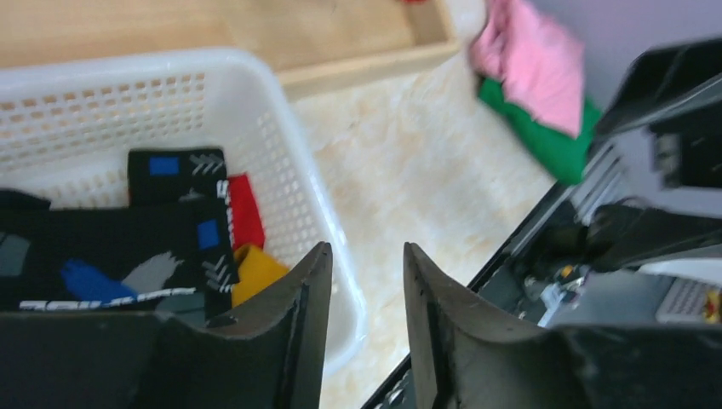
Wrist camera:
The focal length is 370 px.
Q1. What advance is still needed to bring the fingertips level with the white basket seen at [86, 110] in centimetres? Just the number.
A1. 13.5

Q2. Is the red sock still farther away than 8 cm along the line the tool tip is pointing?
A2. Yes.

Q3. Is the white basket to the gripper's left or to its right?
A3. left

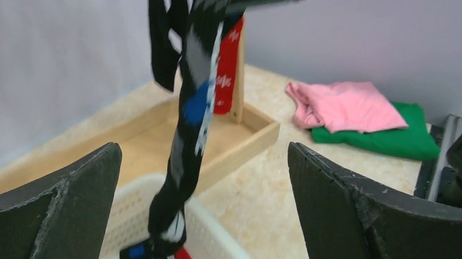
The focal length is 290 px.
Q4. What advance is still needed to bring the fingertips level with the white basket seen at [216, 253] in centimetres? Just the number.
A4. 2.2

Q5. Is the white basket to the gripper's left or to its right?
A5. right

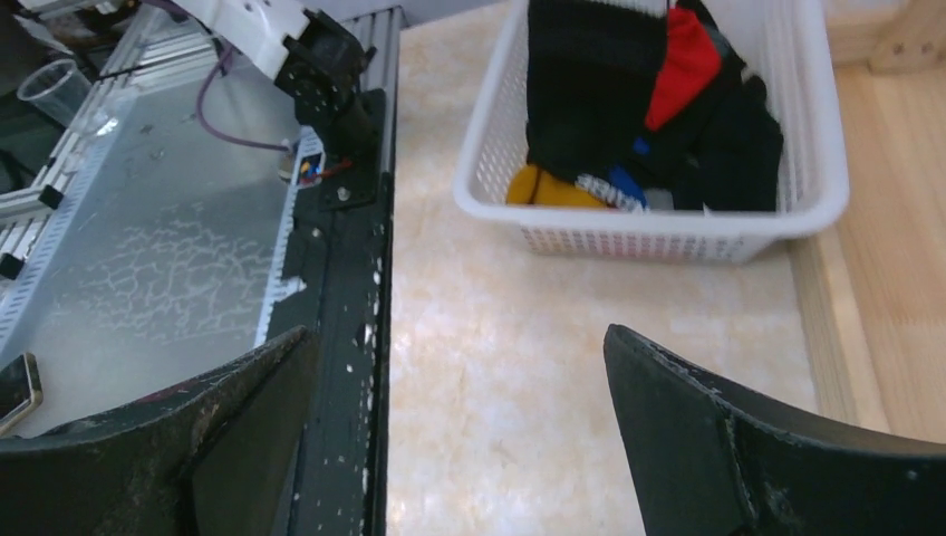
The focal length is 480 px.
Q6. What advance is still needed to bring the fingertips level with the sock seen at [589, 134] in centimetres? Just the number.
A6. 27.7

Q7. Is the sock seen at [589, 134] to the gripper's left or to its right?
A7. right

